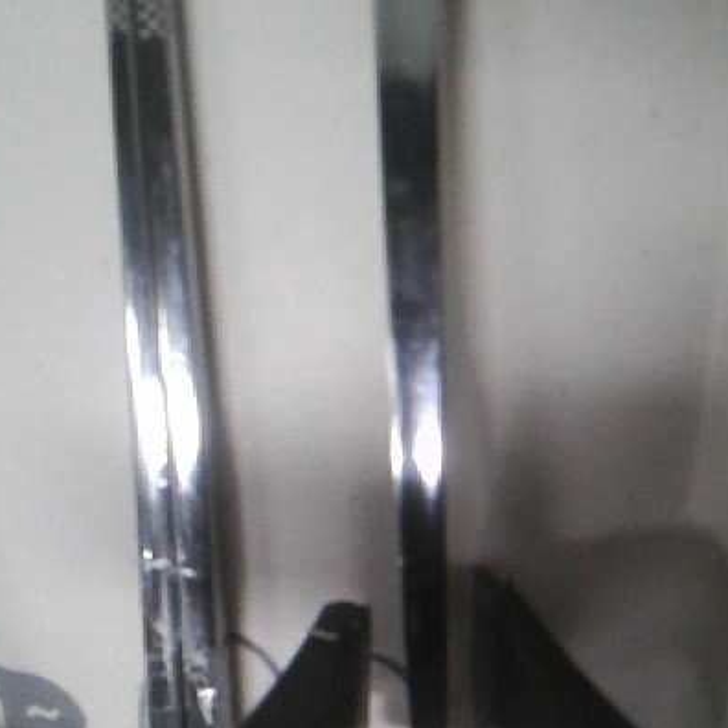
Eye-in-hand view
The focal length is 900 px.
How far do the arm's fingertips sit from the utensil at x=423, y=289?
around 0.049 m
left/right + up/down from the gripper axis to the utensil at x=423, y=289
0.002 m left, then 0.046 m up
